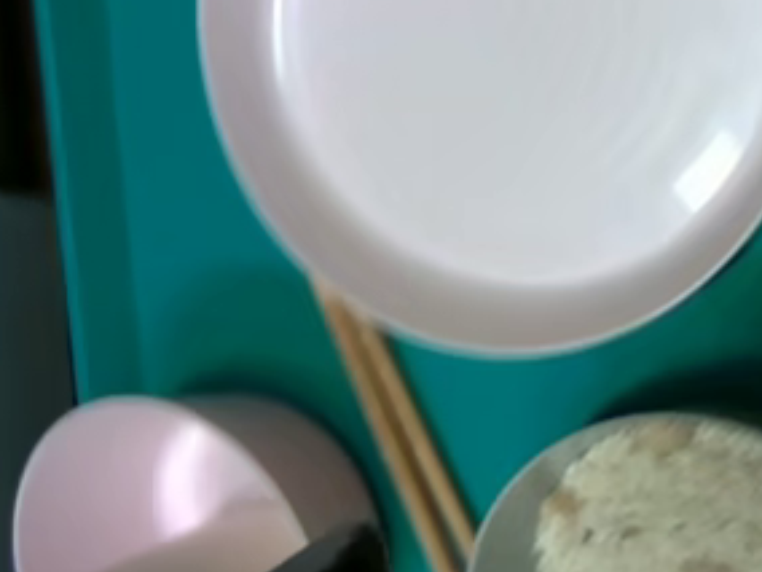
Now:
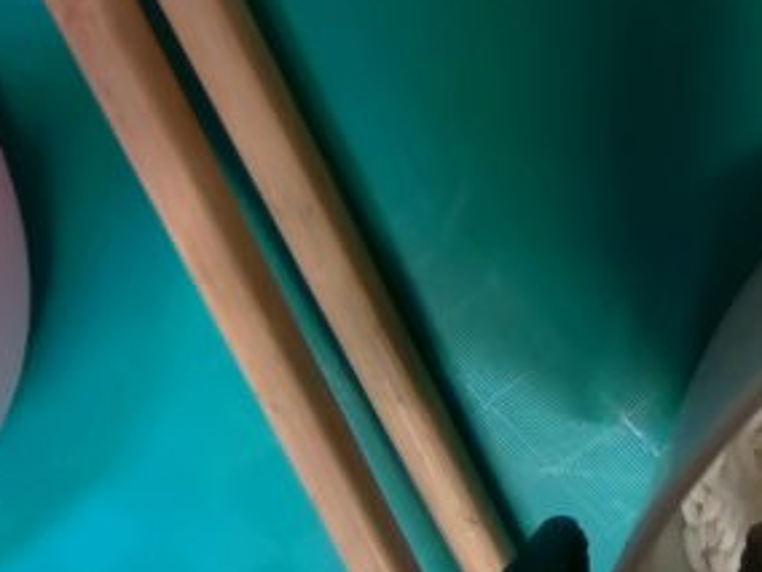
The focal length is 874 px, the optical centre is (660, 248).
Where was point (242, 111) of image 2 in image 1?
[448, 508]
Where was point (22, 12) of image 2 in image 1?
[385, 472]
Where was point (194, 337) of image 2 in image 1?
out of view
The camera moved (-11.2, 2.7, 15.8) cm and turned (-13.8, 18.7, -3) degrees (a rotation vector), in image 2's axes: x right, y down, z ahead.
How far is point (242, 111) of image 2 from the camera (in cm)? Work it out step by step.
Same point in image 1: (448, 508)
Lens distortion: small
Without the rotation = (448, 508) rotated by (13.8, -18.7, 3) degrees = (114, 289)
Disparity in y = 289 - 111 = 178 px
Pixels from centre = 289 - 248 = 41 px
Depth = (focal length * move down - pixels from centre * move ahead) / disparity = (874 * 2.7 - 41 * 15.8) / 178 = (2359.8 - 647.8) / 178 = 1712 / 178 = 9.6 cm
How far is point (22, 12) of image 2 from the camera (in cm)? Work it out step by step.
Same point in image 1: (385, 472)
Lens distortion: too large to triangulate
Estimated depth ≈ 9.5 cm
